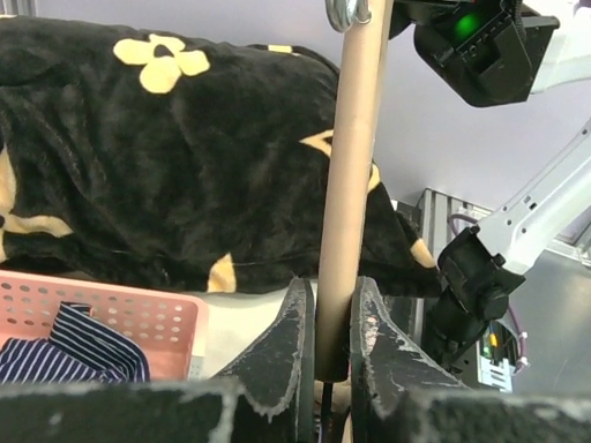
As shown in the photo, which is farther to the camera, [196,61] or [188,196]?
[196,61]

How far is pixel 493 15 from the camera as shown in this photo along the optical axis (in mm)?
291

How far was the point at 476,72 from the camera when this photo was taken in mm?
304

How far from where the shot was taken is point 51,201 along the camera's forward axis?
0.485m

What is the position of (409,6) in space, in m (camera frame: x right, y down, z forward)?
(0.066, -0.124, 0.282)

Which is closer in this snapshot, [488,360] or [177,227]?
[177,227]

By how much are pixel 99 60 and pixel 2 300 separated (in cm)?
24.7

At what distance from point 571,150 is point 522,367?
0.287 metres

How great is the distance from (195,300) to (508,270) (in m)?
0.321

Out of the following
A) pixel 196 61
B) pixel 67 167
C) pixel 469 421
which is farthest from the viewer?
pixel 196 61

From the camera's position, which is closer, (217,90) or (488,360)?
(217,90)

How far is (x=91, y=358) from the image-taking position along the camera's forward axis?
0.467 meters

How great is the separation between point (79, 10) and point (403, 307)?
69.6cm

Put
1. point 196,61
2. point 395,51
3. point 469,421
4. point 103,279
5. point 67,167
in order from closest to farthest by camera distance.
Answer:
point 469,421 < point 67,167 < point 103,279 < point 196,61 < point 395,51

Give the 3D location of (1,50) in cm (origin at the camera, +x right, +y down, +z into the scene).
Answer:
(-27.5, -16.1, 49.4)

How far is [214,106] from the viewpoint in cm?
53.7

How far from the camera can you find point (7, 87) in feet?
1.551

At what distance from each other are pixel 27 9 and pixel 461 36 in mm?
797

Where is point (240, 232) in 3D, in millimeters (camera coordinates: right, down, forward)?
(-58, 12, 549)

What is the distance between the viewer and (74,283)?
1.528ft

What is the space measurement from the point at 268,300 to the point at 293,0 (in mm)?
445

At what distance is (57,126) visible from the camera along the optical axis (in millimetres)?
470

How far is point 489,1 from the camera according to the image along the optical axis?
0.291 meters
